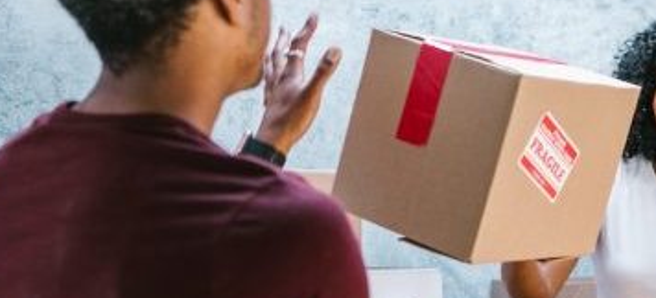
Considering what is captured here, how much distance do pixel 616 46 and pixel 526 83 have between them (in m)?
1.90

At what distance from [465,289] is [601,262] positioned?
0.90m

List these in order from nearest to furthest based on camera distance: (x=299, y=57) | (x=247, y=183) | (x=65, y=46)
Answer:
(x=247, y=183)
(x=299, y=57)
(x=65, y=46)

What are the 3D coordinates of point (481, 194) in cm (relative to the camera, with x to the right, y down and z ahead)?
(17, 5, 146)

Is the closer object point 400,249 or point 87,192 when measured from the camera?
point 87,192

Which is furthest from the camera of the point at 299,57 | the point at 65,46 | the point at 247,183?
the point at 65,46

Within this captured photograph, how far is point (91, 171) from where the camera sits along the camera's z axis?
2.97ft

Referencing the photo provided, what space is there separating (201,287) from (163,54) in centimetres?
19

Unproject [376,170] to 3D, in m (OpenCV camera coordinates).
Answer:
(0.06, 0.03, 1.61)

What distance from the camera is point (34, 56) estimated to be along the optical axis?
2719 millimetres

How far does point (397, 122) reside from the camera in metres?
1.59

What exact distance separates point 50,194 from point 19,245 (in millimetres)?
48

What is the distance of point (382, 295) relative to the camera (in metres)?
2.51

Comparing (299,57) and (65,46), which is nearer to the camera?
(299,57)

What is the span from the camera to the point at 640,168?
7.61ft

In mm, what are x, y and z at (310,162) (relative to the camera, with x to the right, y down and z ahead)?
(-40, 32, 2994)

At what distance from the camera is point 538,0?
3210mm

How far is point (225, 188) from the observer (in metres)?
0.88

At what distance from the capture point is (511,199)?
1.49 meters

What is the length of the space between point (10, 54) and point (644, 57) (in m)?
1.28

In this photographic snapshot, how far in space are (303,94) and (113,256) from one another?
556 mm

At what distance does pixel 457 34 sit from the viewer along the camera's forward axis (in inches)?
124

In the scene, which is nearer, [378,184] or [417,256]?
[378,184]
